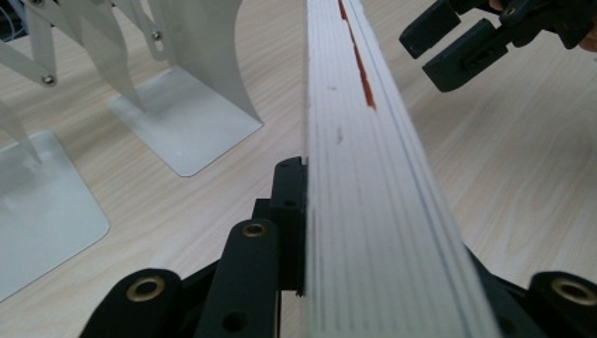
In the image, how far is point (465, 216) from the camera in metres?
0.220

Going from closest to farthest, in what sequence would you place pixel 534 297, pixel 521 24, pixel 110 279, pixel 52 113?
pixel 534 297 < pixel 521 24 < pixel 110 279 < pixel 52 113

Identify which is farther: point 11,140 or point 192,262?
point 11,140

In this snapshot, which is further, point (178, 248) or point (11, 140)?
point (11, 140)

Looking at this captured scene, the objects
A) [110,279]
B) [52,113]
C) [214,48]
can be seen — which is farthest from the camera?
[52,113]

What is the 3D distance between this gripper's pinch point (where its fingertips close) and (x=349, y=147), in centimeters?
3.9

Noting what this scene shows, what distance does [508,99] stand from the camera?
302mm

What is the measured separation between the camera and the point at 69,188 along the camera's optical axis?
232mm

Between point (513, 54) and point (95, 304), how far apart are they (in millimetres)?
463

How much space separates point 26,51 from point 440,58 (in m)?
0.444

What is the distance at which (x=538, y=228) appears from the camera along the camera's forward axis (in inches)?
8.45

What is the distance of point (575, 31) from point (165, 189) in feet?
0.900

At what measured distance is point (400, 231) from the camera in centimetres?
6.1

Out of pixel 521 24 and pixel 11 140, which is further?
pixel 11 140

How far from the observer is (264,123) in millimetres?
276

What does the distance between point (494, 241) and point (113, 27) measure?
0.286 metres

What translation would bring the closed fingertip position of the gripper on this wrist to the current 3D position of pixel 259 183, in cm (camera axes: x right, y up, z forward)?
(-4.0, -0.4, 12.3)

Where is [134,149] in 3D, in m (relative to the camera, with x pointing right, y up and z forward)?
(-0.139, 0.016, 0.257)

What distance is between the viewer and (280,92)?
305 millimetres

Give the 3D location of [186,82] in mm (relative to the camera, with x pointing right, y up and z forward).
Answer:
(-116, 90, 314)

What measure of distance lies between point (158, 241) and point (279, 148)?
0.116 meters

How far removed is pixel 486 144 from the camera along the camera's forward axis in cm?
26.4

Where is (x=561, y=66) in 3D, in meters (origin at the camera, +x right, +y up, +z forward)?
(0.292, 0.114, 0.338)

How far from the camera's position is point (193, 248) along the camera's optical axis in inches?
7.99

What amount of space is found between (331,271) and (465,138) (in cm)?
25.9

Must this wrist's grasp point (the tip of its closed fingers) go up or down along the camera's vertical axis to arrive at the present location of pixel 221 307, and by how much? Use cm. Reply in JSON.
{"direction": "down", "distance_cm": 1.9}

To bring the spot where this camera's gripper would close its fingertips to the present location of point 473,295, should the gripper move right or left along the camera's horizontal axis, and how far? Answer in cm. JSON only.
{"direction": "right", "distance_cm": 2.0}
